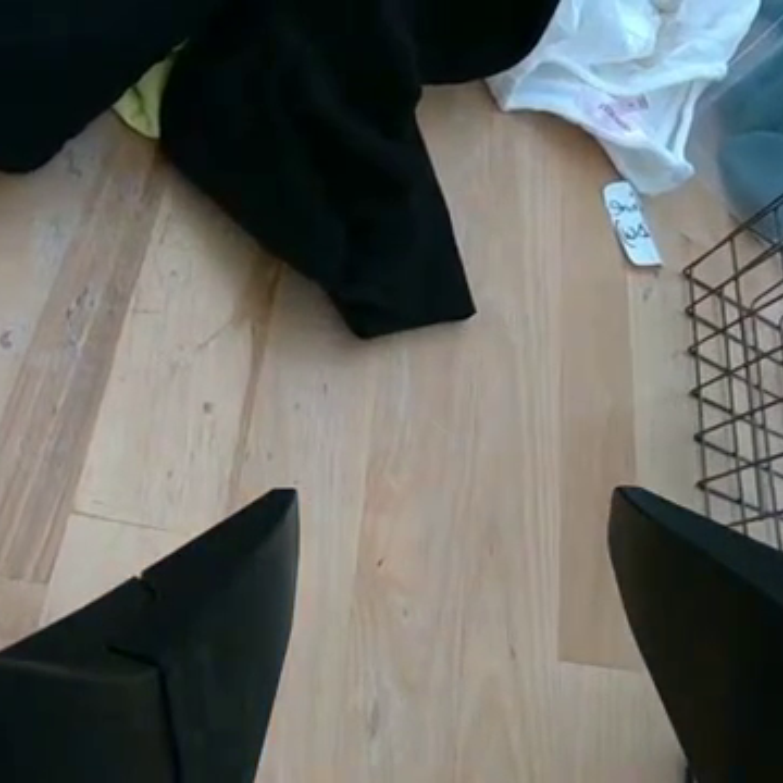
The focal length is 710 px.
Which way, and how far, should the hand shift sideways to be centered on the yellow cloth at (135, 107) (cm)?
Should be 9.7 cm to the left.
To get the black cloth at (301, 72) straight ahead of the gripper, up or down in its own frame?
Move the gripper up.
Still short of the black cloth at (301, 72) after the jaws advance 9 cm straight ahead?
yes
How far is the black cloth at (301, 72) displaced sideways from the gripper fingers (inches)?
It comes to 1.5 in to the left.
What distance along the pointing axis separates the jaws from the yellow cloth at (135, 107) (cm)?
I'd say 16.9 cm.
